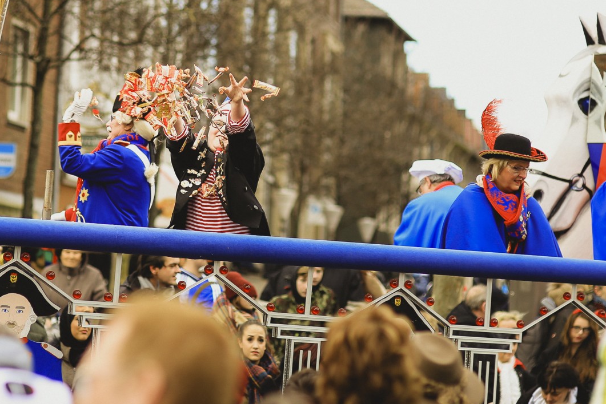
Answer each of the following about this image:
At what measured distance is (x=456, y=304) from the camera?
892 centimetres

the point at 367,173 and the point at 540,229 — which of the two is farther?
the point at 367,173

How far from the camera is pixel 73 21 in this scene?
26010 mm

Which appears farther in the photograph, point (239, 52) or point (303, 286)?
point (239, 52)

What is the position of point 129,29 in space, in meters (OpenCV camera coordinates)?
(-2.89, -2.87, 20.90)

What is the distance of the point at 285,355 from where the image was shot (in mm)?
6823

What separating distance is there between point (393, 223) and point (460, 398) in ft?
150

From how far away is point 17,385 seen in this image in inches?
134

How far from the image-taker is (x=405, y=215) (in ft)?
32.8

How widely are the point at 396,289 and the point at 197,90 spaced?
2714 mm

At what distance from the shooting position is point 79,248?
6455mm

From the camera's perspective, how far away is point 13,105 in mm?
27184

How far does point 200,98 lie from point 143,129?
580 millimetres

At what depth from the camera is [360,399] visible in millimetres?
3746

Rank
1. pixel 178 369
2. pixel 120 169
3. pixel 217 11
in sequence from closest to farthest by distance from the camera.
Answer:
pixel 178 369
pixel 120 169
pixel 217 11

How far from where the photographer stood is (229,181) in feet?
28.2

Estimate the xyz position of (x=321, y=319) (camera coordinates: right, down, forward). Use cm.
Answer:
(10, 62, 679)

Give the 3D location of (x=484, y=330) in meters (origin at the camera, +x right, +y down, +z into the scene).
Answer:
(0.99, 0.71, 7.08)

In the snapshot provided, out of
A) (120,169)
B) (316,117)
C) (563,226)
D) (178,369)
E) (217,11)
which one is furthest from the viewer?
(316,117)

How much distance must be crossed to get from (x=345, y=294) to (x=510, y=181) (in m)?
1.29

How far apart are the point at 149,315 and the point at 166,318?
40 mm

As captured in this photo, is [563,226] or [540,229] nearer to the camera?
[540,229]

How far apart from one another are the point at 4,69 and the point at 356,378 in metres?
21.2
